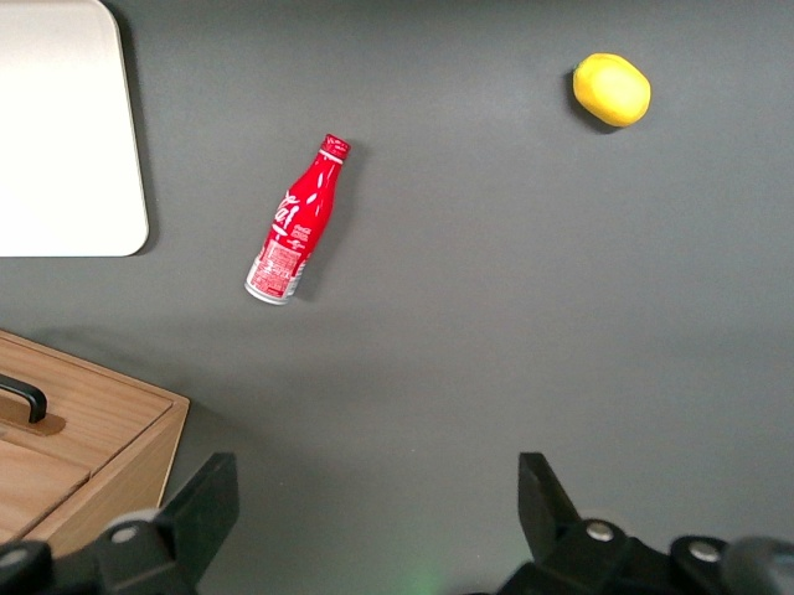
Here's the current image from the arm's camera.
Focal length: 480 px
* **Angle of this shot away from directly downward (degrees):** 14°
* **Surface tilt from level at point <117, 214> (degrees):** 1°
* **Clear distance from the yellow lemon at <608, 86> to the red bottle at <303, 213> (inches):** 9.2 inches
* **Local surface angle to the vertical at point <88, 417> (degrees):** 0°
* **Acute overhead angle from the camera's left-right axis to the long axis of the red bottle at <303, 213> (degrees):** 61°
